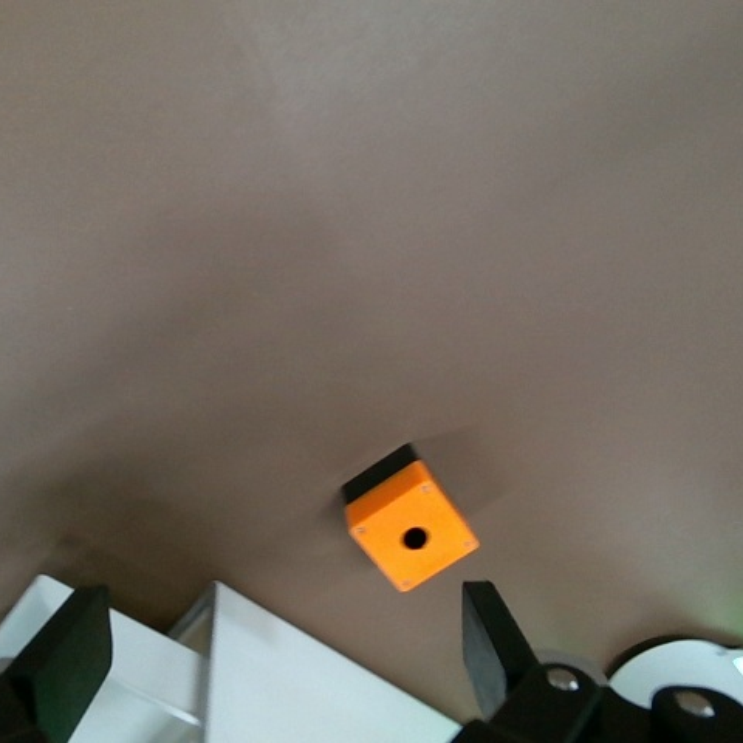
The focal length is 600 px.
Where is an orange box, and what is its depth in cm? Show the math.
Location: (403, 519)
Edge pixels: (369, 470), (436, 571)
Size in the image = √((436 - 369)² + (571 - 470)²) = 121 px
Actual size ≈ 9.6 cm
Distance = focal length · actual size / size in the image = 600 · 9.6 / 121 = 47.6 cm
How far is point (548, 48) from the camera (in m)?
0.403
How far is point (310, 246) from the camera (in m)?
0.438
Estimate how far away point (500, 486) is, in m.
0.527
